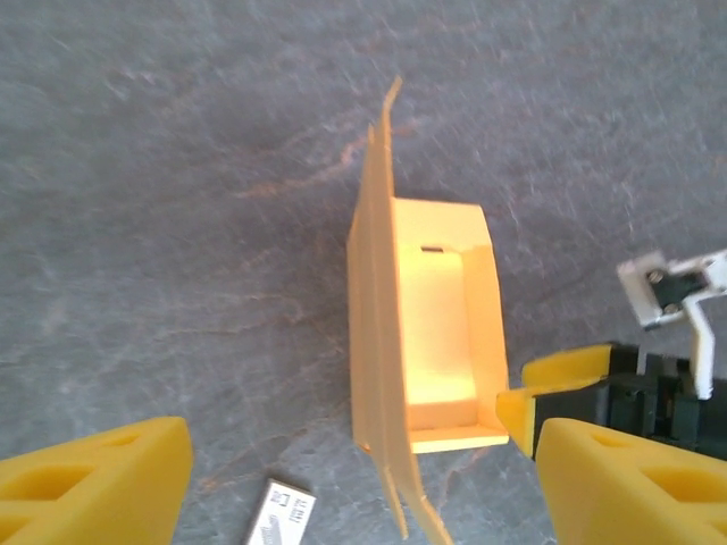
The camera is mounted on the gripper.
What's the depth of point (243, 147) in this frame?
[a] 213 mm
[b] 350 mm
b
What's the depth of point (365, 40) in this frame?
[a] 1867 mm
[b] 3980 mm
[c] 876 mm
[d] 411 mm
d
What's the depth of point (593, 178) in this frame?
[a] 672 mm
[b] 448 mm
b
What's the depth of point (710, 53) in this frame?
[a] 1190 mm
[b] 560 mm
b
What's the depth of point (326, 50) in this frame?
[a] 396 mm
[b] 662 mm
a
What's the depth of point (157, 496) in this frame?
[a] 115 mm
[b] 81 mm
b
